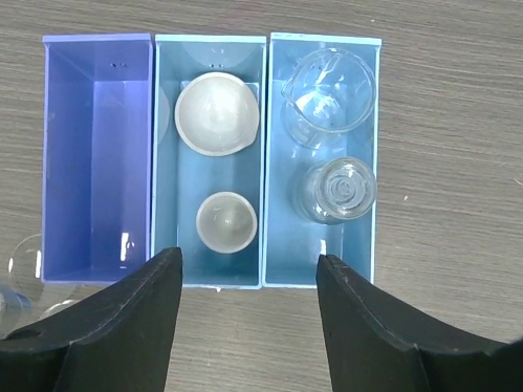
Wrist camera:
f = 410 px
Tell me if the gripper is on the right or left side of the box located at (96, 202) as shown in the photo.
right
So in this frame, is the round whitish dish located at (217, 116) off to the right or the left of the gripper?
left
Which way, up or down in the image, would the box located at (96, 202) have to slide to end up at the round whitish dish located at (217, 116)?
up
